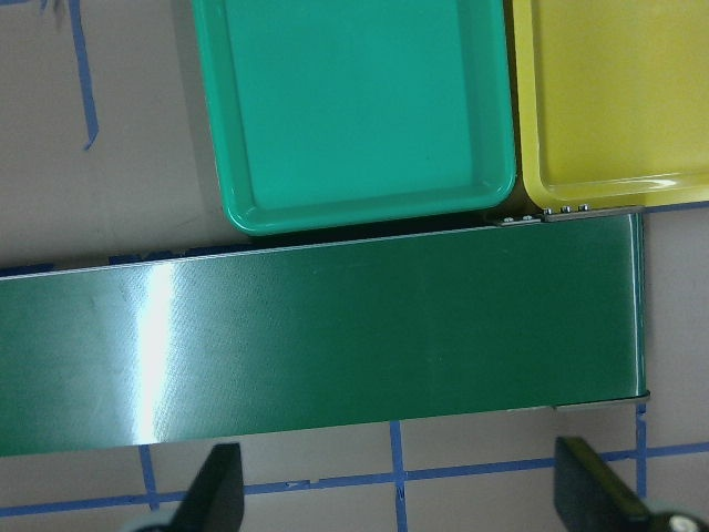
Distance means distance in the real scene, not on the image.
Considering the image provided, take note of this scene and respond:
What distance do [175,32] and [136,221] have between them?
0.556 ft

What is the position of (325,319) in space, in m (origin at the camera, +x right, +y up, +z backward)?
(-0.025, -0.043, -0.413)

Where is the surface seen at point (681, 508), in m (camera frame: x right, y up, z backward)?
(0.326, -0.243, -0.513)

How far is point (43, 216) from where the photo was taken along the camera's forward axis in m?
0.472

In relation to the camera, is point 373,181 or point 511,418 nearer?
point 373,181

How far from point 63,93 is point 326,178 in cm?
24.5

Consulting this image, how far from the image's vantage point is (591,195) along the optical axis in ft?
1.451

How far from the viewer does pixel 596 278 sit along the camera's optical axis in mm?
406

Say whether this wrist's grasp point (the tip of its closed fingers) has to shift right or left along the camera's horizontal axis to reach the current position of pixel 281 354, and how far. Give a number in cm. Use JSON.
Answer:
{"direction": "left", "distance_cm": 7.2}

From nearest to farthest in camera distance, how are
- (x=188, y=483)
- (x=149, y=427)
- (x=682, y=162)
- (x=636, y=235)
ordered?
(x=636, y=235), (x=149, y=427), (x=682, y=162), (x=188, y=483)

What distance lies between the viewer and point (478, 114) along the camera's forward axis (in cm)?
45.2

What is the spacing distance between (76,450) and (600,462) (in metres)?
0.435

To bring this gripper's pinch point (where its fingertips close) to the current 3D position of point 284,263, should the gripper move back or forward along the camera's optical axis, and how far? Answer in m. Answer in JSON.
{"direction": "forward", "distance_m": 0.246}

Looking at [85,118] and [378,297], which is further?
[85,118]

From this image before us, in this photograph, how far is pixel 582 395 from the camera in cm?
41.7

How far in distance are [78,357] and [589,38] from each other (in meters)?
0.507

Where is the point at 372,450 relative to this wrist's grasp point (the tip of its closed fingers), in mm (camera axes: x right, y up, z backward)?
(4, -122, -342)

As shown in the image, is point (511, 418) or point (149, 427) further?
point (511, 418)

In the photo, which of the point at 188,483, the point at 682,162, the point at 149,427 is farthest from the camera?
the point at 188,483

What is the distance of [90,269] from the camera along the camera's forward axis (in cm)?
40.8

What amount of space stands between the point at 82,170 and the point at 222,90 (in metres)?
0.151

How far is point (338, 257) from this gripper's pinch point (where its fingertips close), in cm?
25.4

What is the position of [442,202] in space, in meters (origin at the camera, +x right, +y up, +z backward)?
(0.074, 0.055, -0.443)

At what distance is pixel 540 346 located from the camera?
0.413 metres

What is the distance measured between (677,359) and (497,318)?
0.214 meters

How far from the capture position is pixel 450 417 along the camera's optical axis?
1.632 ft

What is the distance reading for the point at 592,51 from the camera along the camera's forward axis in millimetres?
445
